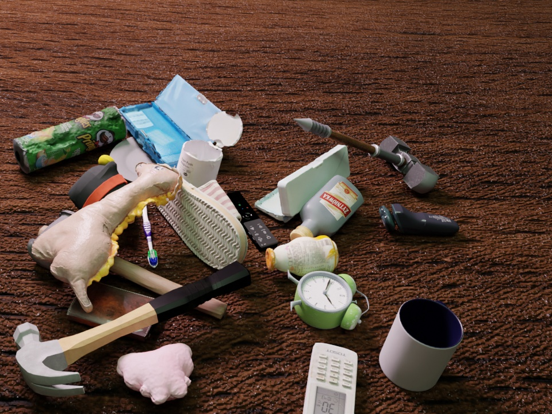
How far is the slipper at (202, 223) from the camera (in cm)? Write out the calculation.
Edge pixels: (173, 198), (243, 260)
Real span parallel to the image plane ≈ 15.5 cm
Apparent span = √((243 − 173)² + (260 − 198)²) = 94 px
Focal length ≈ 530 px
Depth = focal length × real span ÷ apparent span = 530 × 15.5 ÷ 94 = 87.4 cm
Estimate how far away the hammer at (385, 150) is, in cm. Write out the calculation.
Edge pixels: (294, 118), (428, 192)
Real span parallel to the image plane ≈ 28.2 cm
Apparent span = √((428 − 294)² + (192 − 118)²) = 153 px
Depth = focal length × real span ÷ apparent span = 530 × 28.2 ÷ 153 = 97.7 cm
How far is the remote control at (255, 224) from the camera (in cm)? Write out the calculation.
Edge pixels: (228, 192), (269, 247)
Real span parallel to the image plane ≈ 12.1 cm
Apparent span = √((269 − 228)² + (247 − 192)²) = 69 px
Depth = focal length × real span ÷ apparent span = 530 × 12.1 ÷ 69 = 92.9 cm
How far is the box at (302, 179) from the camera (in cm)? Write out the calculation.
Edge pixels: (261, 211), (347, 147)
Real span parallel to the image plane ≈ 20.0 cm
Apparent span = √((347 − 261)² + (211 − 147)²) = 107 px
Depth = focal length × real span ÷ apparent span = 530 × 20.0 ÷ 107 = 99.1 cm
